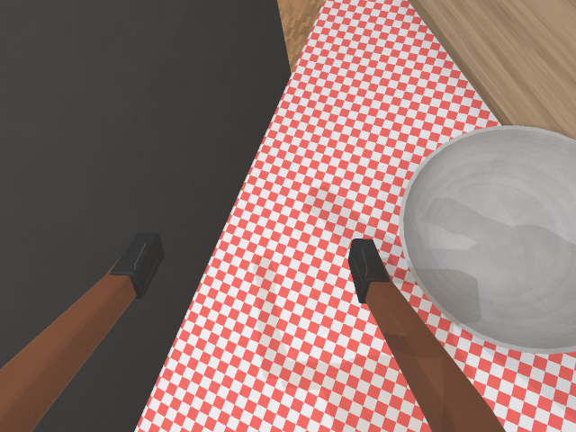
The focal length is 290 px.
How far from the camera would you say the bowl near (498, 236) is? Approx. 23.0 cm.
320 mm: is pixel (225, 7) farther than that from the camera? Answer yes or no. Yes.
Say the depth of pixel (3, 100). Approx. 32.3 cm.
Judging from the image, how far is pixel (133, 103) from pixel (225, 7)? Approx. 31.4 cm.
